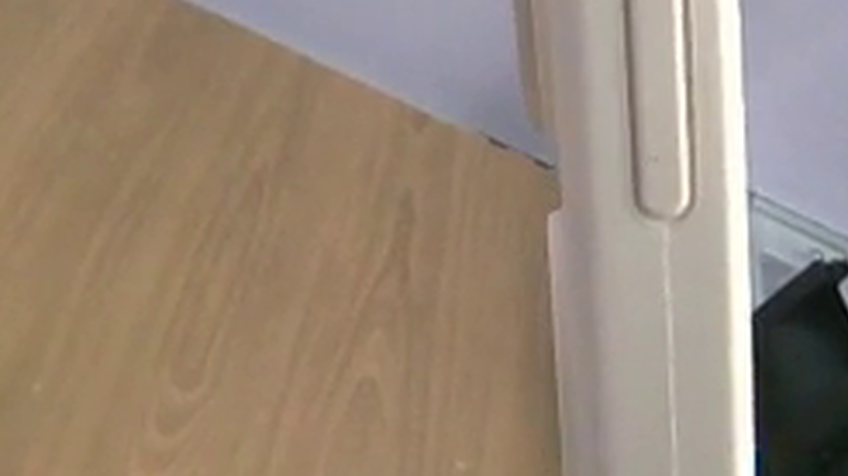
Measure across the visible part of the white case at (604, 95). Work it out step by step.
Actual span ≈ 1.4 cm
Endpoints: (531, 100), (738, 87)
Span in pixels = √((738 - 531)² + (100 - 87)²) = 207 px
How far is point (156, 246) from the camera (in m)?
0.585
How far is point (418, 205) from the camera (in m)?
0.689
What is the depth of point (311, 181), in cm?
66.3
